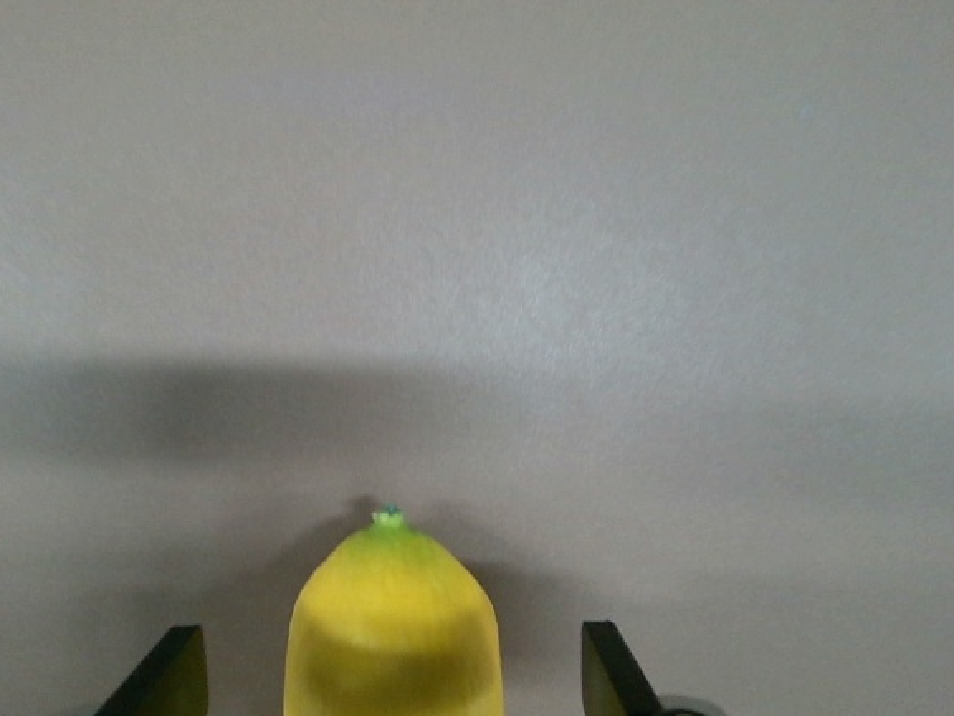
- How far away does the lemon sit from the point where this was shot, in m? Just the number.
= 0.147
